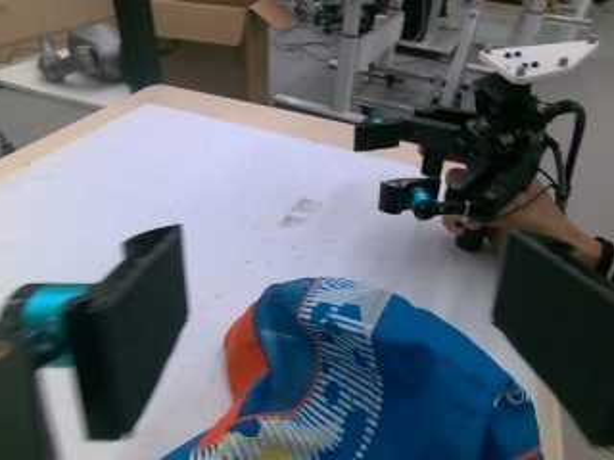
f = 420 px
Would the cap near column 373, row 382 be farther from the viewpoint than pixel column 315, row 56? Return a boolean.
false

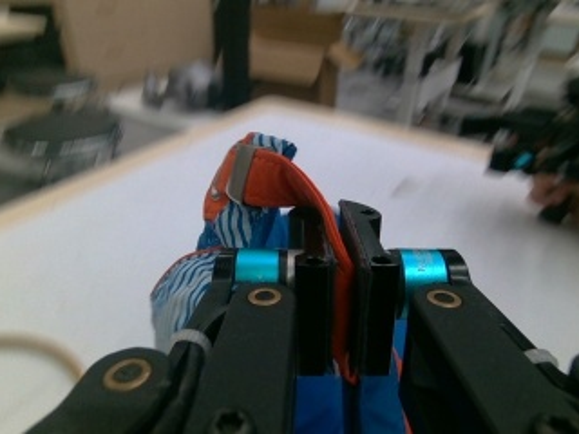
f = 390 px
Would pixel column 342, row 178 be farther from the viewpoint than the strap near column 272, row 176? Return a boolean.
true

